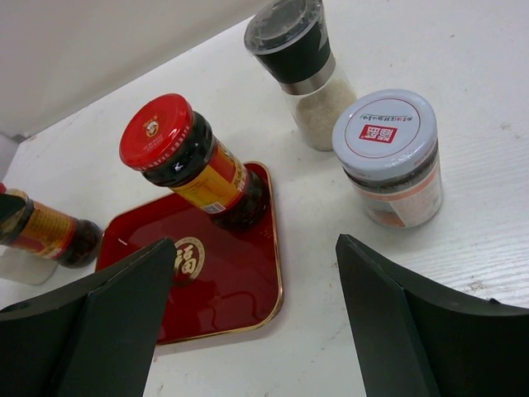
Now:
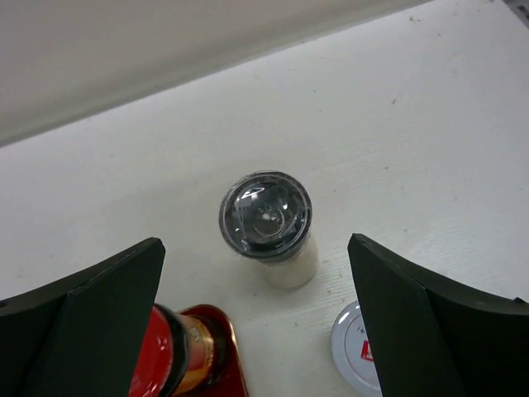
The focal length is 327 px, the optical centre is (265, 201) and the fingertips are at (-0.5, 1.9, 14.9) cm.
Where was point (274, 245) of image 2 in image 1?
[284, 38]
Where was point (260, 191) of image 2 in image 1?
[280, 4]
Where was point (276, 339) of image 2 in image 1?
[312, 195]
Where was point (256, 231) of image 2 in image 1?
[270, 31]
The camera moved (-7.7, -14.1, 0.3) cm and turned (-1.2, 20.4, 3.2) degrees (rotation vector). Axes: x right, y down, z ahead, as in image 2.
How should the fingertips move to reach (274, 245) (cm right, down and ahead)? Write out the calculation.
In image 1: (284, 38)
Lens distortion: small
Corrected for the turn = (284, 38) rotated by (1.2, -20.4, -3.2) degrees = (154, 23)
Shift in y = 23 - 245 = -222 px
Pixels from centre = 23 - 201 = -178 px
Depth = (focal length · move down - pixels from centre · move ahead) / shift = (327 · (-14.1) - (-178) · 0.3) / (-222) = (-4610.7 - (-53.4)) / (-222) = -4557.3 / (-222) = 20.5 cm
Right of the camera = (x - centre x) · depth / focal length = (274 - 265) · 20.5 / 327 = 0.6 cm
Down from the camera = (y - centre y) · depth / focal length = (245 - 201) · 20.5 / 327 = 2.8 cm
From the fingertips = (right, down, depth) - fingertips = (0.6, 2.8, 20.5) - (-0.5, 1.9, 14.9) = (1.1, 0.9, 5.6) cm
Would closing now pinch that exact spot? no
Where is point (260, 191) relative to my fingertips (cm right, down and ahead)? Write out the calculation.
In image 1: (280, 4)
Lens distortion: small
Corrected for the turn = (280, 4) rotated by (1.2, -20.4, -3.2) degrees = (147, -14)
Shift in y = -14 - 191 = -205 px
Pixels from centre = -14 - 201 = -215 px
Depth = (focal length · move down - pixels from centre · move ahead) / shift = (327 · (-14.1) - (-215) · 0.3) / (-205) = (-4610.7 - (-64.5)) / (-205) = -4546.2 / (-205) = 22.2 cm
Right of the camera = (x - centre x) · depth / focal length = (260 - 265) · 22.2 / 327 = -0.3 cm
Down from the camera = (y - centre y) · depth / focal length = (191 - 201) · 22.2 / 327 = -0.7 cm
From the fingertips = (right, down, depth) - fingertips = (-0.3, -0.7, 22.2) - (-0.5, 1.9, 14.9) = (0.2, -2.6, 7.3) cm
Would closing now pinch that exact spot? no
